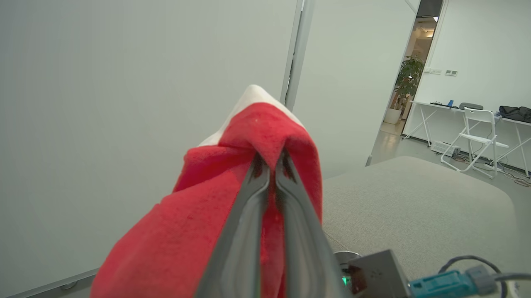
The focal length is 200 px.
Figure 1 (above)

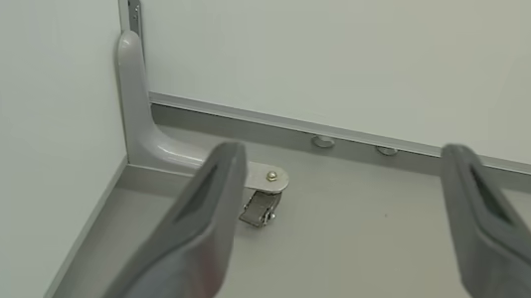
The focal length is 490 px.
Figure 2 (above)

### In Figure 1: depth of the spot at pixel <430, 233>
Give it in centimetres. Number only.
47.6

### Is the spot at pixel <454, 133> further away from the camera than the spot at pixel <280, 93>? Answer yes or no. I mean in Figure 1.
yes

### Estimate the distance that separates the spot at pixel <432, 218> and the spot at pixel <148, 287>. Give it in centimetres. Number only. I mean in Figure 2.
72.2

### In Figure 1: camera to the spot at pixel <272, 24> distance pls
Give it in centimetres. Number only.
65.4

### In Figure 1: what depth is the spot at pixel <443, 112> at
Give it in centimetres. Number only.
338.3

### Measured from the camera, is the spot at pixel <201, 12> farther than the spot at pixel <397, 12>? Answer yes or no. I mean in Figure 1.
no

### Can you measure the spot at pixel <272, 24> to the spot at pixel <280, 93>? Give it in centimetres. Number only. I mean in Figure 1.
23.6

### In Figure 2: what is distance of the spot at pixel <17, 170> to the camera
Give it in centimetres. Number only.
41.1

